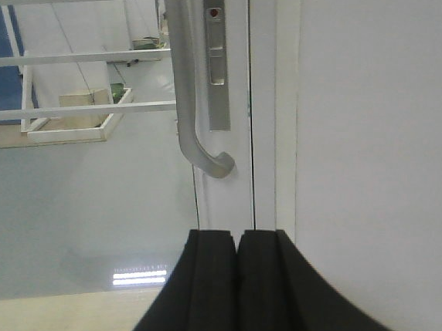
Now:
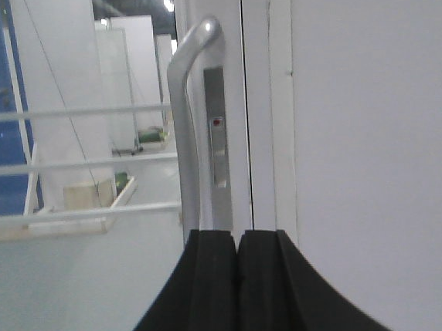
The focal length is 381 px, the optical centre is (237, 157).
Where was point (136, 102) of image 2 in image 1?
out of view
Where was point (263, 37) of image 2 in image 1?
out of view
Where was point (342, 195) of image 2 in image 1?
[346, 100]
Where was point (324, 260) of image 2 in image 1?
[322, 166]
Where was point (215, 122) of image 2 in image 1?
[213, 12]
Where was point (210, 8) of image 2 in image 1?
out of view
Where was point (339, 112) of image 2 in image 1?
[352, 6]
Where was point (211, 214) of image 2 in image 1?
[208, 116]
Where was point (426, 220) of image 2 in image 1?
[430, 128]
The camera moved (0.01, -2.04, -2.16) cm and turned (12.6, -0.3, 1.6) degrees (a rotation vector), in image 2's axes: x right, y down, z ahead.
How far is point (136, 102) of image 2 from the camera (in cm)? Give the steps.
Same point in image 1: out of view, so can't triangulate
Estimated depth ≈ 52.9 cm
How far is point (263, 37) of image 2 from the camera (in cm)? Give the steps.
Same point in image 1: out of view, so can't triangulate
Estimated depth ≈ 48.4 cm
